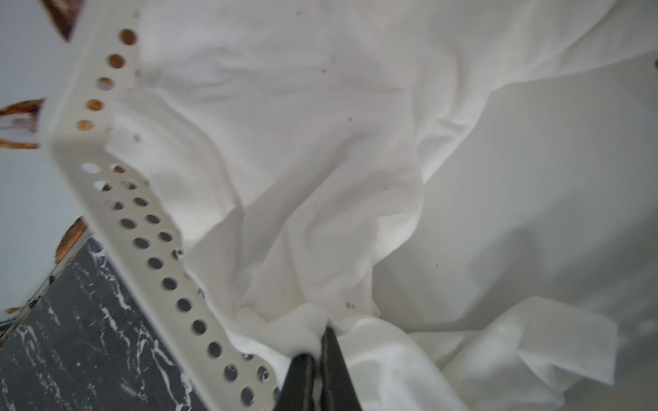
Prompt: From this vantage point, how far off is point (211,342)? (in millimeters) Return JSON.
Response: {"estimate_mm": 128}

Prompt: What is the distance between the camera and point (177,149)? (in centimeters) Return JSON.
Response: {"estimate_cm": 11.7}

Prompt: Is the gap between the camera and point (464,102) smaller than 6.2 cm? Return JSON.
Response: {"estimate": false}

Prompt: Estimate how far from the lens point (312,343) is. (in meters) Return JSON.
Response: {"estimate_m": 0.078}

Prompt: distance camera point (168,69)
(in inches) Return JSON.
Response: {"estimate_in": 5.0}

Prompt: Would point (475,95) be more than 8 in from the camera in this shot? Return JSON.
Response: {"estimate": false}

